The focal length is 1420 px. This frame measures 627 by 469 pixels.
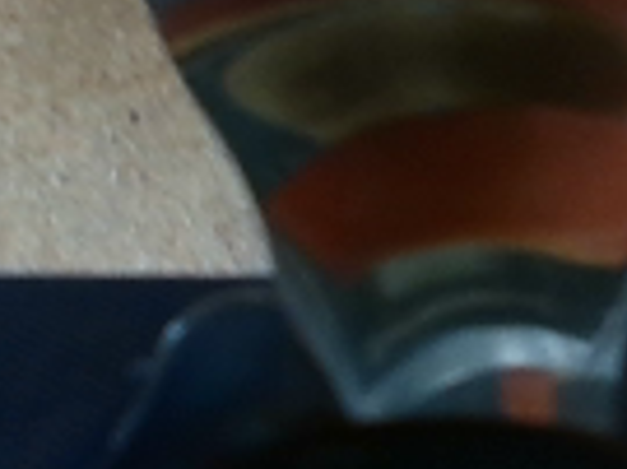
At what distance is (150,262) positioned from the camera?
0.254 metres

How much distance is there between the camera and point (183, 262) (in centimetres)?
25.5

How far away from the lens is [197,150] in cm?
25.0

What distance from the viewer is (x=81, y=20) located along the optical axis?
0.798 feet

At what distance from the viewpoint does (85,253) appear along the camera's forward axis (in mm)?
253

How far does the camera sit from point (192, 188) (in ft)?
0.827

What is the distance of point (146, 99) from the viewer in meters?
0.247

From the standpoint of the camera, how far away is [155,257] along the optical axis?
25.4 centimetres
